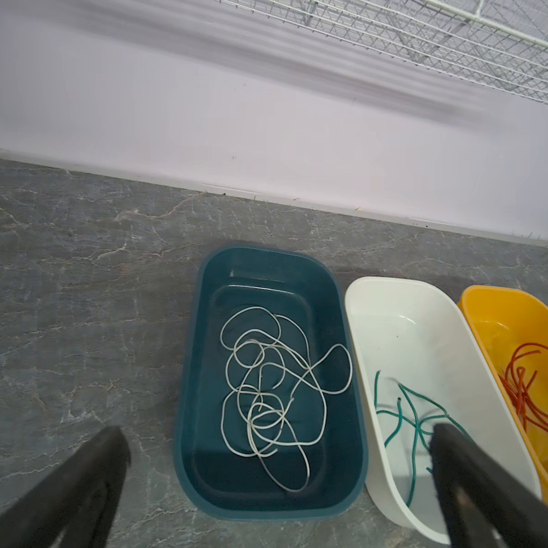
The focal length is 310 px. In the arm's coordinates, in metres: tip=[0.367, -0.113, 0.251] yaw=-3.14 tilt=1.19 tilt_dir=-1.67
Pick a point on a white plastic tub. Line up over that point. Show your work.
White plastic tub: at (414, 341)
Going straight down, the gripper lands at: (210, 509)
Error right in the image ≈ 0.262 m
Error up in the image ≈ 0.185 m
Image right, in the arm's axes = (cos(yaw), sin(yaw)) = (cos(-3.14), sin(-3.14)) = (-1.000, -0.002)
Image up, in the arm's axes = (-sin(yaw), cos(yaw)) = (0.002, -1.000)
Move = error right × image right + error up × image up = 0.262 × (-1.000, -0.002) + 0.185 × (0.002, -1.000) = (-0.262, -0.186) m
Goal = tip + move = (0.367, -0.113) + (-0.262, -0.186) = (0.105, -0.299) m
Length of the move = √((-0.262)² + (-0.186)²) = 0.321 m
Already lined up (within 0.02 m)? 0.321 ≥ 0.02, so no
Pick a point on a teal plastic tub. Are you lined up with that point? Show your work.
Teal plastic tub: at (277, 280)
Going straight down, the gripper lands at: (210, 509)
Error right in the image ≈ 0.061 m
Error up in the image ≈ 0.230 m
Image right, in the arm's axes = (cos(yaw), sin(yaw)) = (cos(-3.14), sin(-3.14)) = (-1.000, -0.002)
Image up, in the arm's axes = (-sin(yaw), cos(yaw)) = (0.002, -1.000)
Move = error right × image right + error up × image up = 0.061 × (-1.000, -0.002) + 0.230 × (0.002, -1.000) = (-0.061, -0.230) m
Goal = tip + move = (0.367, -0.113) + (-0.061, -0.230) = (0.306, -0.343) m
Length of the move = √((-0.061)² + (-0.230)²) = 0.238 m
Lined up (within 0.02 m)? 0.238 ≥ 0.02, so no
